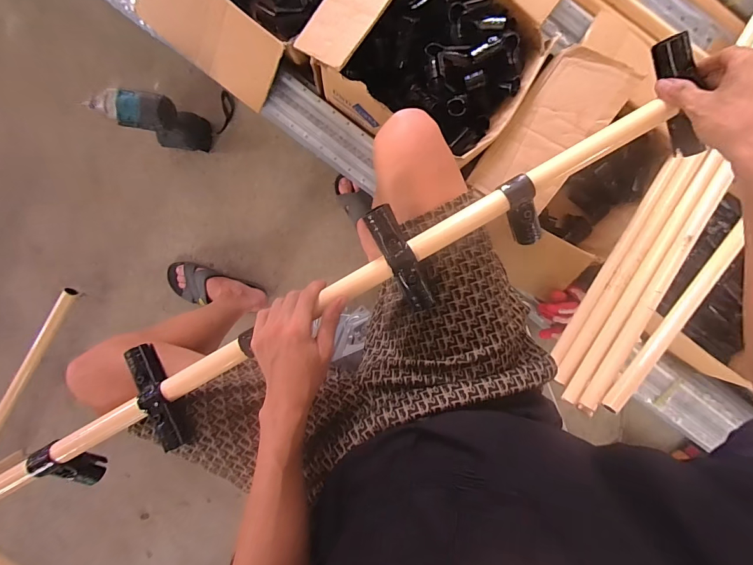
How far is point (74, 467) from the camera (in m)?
0.469
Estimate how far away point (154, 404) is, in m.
0.442
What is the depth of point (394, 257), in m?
0.427
